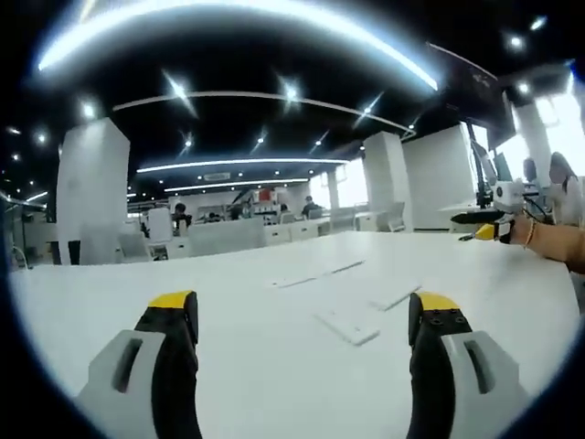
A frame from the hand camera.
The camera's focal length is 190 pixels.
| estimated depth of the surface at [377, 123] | 3.97 m |
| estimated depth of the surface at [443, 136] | 3.50 m |
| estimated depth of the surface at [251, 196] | 5.49 m |
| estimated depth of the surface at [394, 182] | 3.85 m |
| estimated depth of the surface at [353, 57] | 1.93 m |
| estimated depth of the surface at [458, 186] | 3.34 m |
